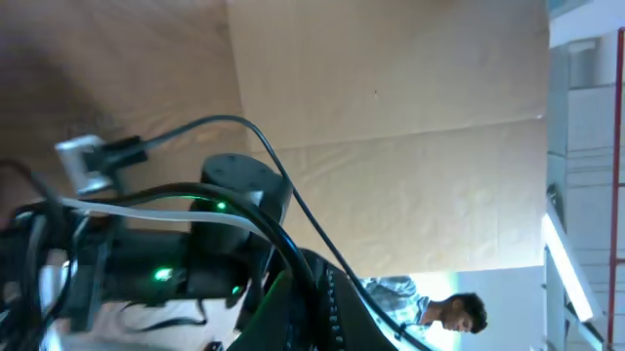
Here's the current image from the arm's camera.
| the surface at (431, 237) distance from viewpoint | 88.2 cm |
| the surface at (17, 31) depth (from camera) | 31.8 cm |
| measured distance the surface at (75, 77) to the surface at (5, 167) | 13.7 cm |
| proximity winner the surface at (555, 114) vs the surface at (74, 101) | the surface at (74, 101) |
